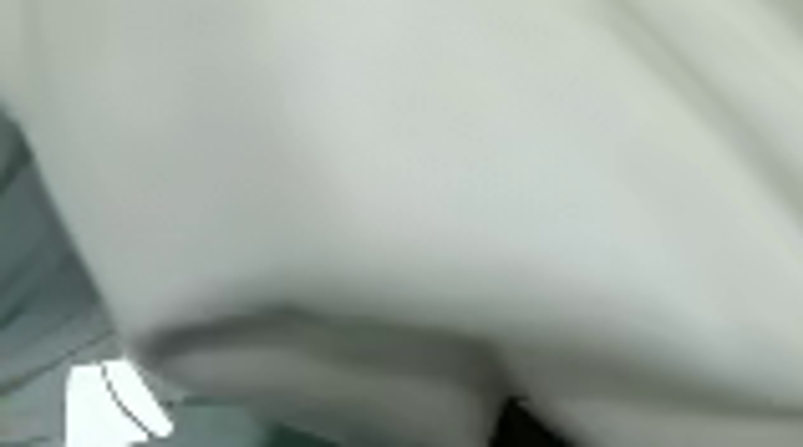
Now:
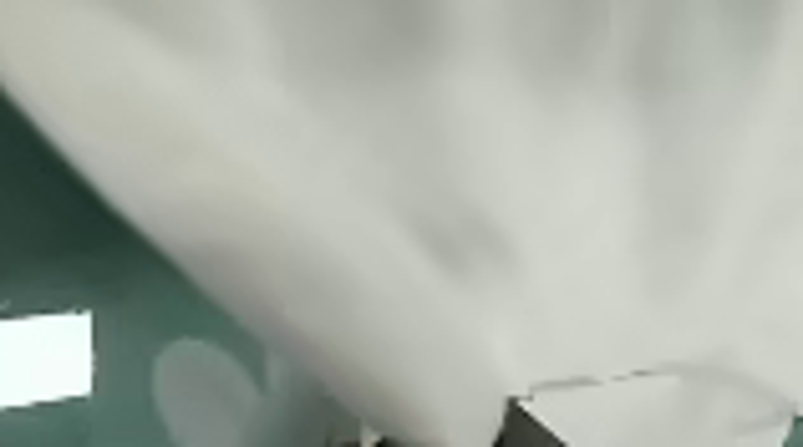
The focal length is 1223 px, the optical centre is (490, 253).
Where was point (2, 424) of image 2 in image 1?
out of view
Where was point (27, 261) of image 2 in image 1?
out of view
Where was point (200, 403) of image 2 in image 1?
out of view
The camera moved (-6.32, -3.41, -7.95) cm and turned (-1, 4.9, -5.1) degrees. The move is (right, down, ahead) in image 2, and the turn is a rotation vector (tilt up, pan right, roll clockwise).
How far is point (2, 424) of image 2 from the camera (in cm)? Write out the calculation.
Match in image 1: out of view, so can't triangulate
Depth by eye ≈ 15.9 cm
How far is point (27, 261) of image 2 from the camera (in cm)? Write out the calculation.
Match in image 1: out of view, so can't triangulate
Depth by eye ≈ 15.0 cm
